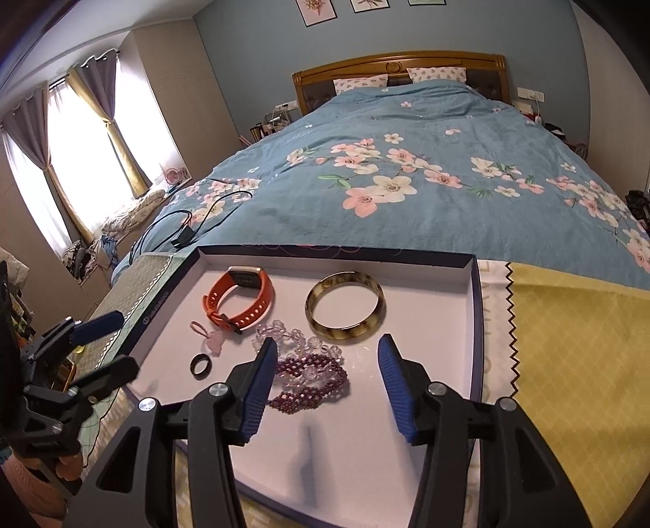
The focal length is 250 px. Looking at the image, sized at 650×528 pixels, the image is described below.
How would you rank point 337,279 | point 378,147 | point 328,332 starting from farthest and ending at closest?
point 378,147, point 337,279, point 328,332

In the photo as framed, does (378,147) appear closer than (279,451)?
No

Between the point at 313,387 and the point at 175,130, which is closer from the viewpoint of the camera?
the point at 313,387

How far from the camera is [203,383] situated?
0.18m

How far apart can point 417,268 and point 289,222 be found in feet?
1.01

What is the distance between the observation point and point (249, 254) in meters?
0.25

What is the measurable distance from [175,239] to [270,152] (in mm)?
611

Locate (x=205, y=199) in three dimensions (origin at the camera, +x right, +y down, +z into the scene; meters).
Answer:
(-0.456, -0.309, 0.831)

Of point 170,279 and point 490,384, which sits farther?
point 170,279

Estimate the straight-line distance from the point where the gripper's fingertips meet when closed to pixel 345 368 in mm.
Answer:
40

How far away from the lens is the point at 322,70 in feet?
5.08

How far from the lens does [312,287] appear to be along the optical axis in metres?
0.22

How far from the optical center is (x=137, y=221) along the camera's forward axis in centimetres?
160.3

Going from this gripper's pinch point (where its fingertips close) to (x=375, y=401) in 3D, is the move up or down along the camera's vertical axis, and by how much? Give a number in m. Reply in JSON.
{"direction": "down", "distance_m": 0.037}

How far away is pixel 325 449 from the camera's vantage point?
0.409 ft

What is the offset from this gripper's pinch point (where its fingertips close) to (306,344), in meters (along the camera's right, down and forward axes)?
(-0.016, 0.010, 0.051)

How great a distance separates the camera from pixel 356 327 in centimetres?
16.9

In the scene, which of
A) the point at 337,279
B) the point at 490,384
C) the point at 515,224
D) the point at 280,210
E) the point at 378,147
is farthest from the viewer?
the point at 378,147

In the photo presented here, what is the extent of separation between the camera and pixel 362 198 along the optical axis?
0.42 m

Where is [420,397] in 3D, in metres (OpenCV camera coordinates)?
(0.031, 0.038, 0.072)

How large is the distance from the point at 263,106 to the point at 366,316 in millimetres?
2708

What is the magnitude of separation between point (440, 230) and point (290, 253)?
9.29 inches

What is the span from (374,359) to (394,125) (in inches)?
35.30

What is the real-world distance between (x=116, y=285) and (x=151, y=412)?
18.35 inches

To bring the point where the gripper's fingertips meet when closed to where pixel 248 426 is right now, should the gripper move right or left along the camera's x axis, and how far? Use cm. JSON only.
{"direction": "left", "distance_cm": 2.5}

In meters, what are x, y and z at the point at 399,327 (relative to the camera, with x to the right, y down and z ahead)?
(0.052, 0.033, 0.171)

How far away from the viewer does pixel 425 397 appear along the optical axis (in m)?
0.07
